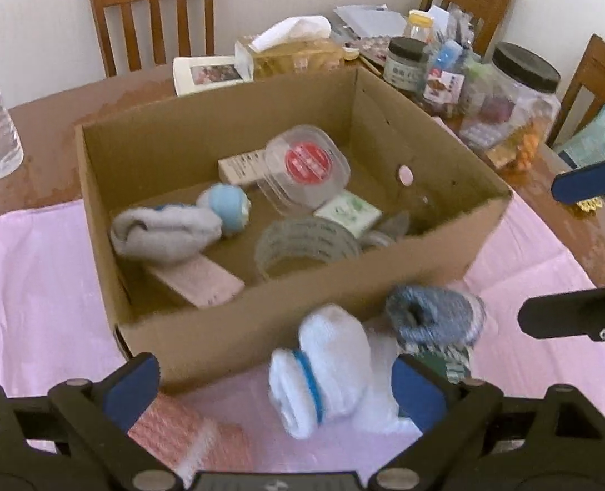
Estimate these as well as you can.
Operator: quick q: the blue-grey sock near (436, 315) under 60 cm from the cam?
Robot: yes
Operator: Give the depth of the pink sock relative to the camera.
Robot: approx. 22.3 cm
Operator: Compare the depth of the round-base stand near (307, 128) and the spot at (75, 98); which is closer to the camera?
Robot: can't see any round-base stand
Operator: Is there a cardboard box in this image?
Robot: yes
